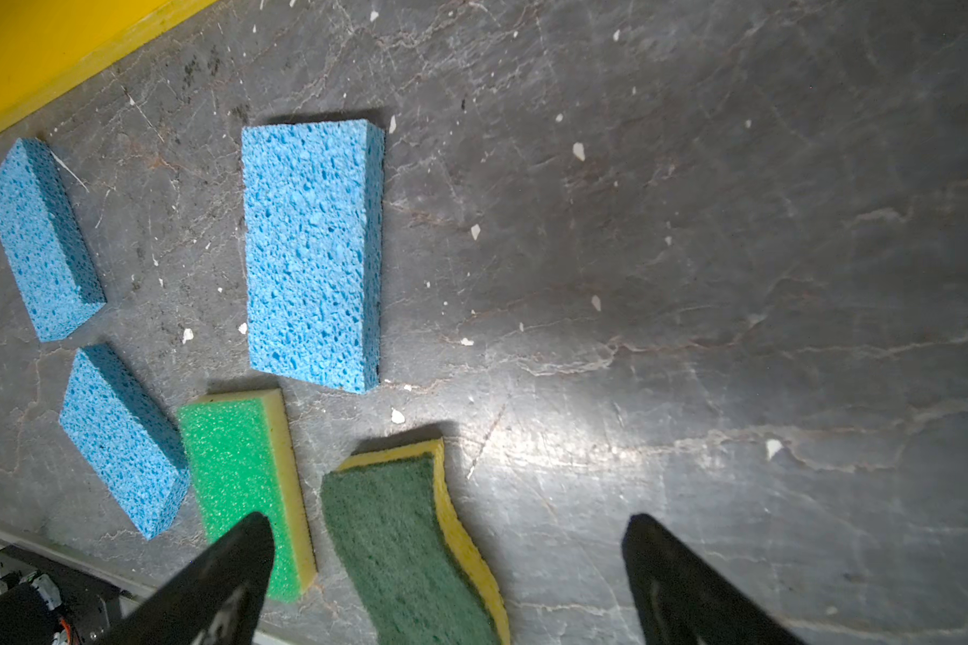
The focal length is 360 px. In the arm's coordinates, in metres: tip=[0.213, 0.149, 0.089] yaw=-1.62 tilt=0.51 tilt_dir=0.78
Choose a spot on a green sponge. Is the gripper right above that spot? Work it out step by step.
Green sponge: at (237, 444)
Spot straight below the gripper: (510, 415)
Offset right in the image ~ -0.154 m
Offset up in the image ~ -0.031 m
Image right, in the arm's axes = (cos(yaw), sin(yaw)) = (cos(-1.62), sin(-1.62)) = (-0.049, -0.999)
Image up, in the arm's axes = (-sin(yaw), cos(yaw)) = (0.999, -0.049)
Move = offset right * image right + offset up * image up = -0.154 * (-0.049, -0.999) + (-0.031) * (0.999, -0.049) = (-0.023, 0.155) m
Target = tip + move = (0.213, 0.149) + (-0.023, 0.155) = (0.190, 0.304) m
Length of the move = sqrt((-0.023)**2 + 0.155**2) = 0.157 m
Lined up (within 0.02 m)? 0.157 >= 0.02, so no
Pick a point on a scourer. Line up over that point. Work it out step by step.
Scourer: at (313, 168)
Spot straight below the gripper: (510, 415)
Offset right in the image ~ -0.092 m
Offset up in the image ~ 0.108 m
Image right, in the arm's axes = (cos(yaw), sin(yaw)) = (cos(-1.62), sin(-1.62)) = (-0.049, -0.999)
Image up, in the arm's axes = (-sin(yaw), cos(yaw)) = (0.999, -0.049)
Move = offset right * image right + offset up * image up = -0.092 * (-0.049, -0.999) + 0.108 * (0.999, -0.049) = (0.112, 0.087) m
Target = tip + move = (0.213, 0.149) + (0.112, 0.087) = (0.325, 0.236) m
Length of the move = sqrt(0.112**2 + 0.087**2) = 0.142 m
Already lined up (within 0.02 m)? 0.142 >= 0.02, so no
